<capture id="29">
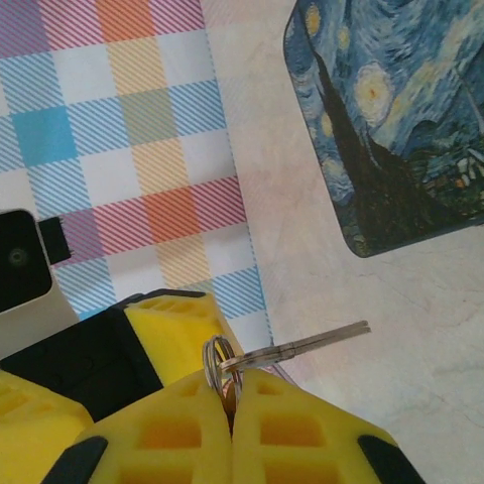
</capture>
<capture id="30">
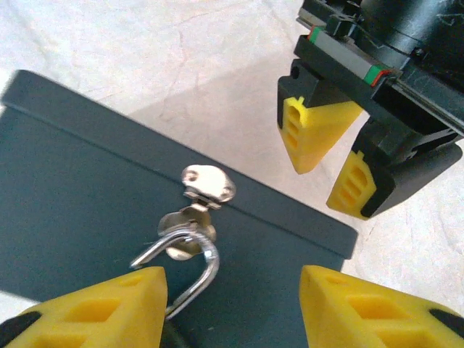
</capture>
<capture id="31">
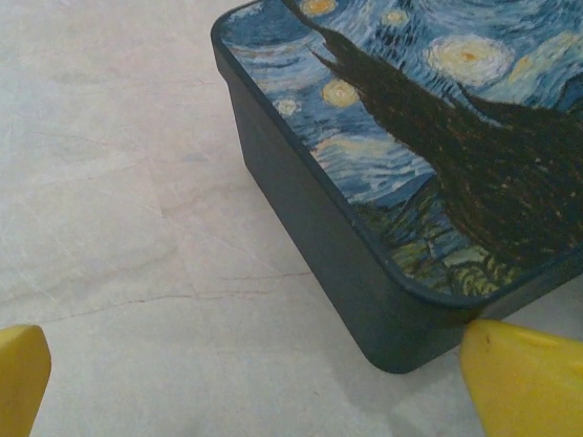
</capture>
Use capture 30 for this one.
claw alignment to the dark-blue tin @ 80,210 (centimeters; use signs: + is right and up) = -5.8, +1.3
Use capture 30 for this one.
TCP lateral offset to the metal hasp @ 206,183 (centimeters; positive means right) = -1.1
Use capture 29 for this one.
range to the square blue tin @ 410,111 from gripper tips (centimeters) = 11.1
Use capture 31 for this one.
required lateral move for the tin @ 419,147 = right
